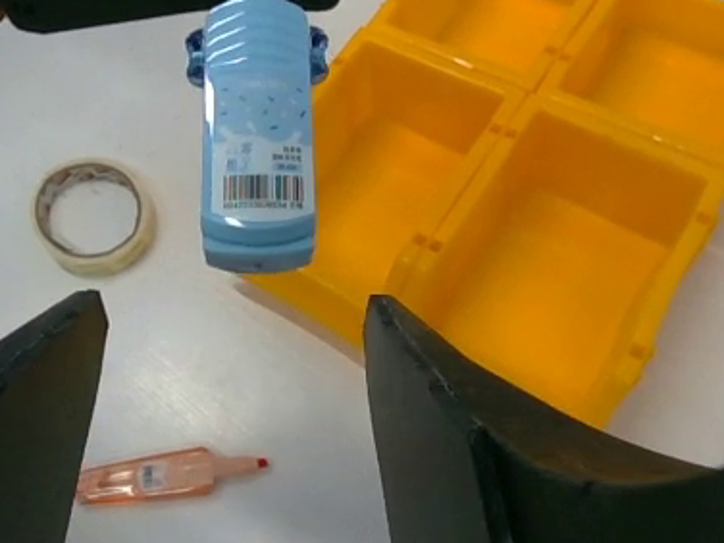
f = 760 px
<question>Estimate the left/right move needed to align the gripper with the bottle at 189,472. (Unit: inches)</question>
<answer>left by 1.4</answer>
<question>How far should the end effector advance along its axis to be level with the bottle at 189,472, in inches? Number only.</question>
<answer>3.4</answer>
